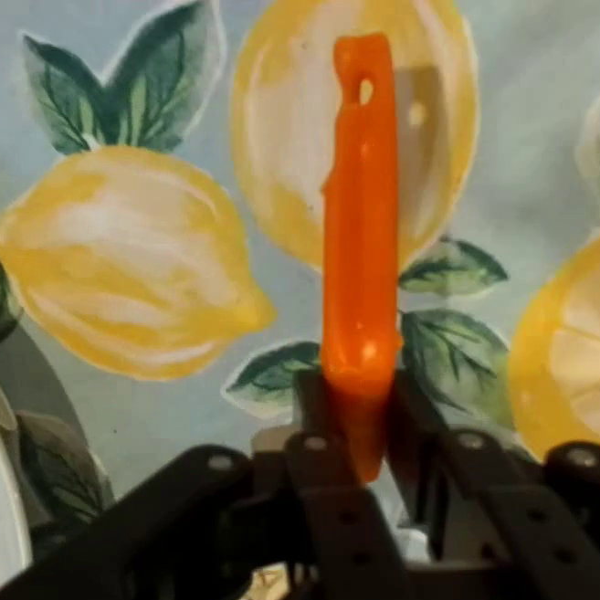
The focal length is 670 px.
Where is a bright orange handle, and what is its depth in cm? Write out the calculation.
Pixel: (362, 193)
Endpoints: (325, 256), (397, 258)
Size in pixels = sqrt((397 - 325)^2 + (258 - 256)^2) = 72 px
Actual size ≈ 1.7 cm
Depth = focal length * actual size / size in pixels = 670 * 1.7 / 72 = 15.8 cm
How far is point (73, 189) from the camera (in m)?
0.204
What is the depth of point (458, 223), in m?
0.186
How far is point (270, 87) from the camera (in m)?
0.189
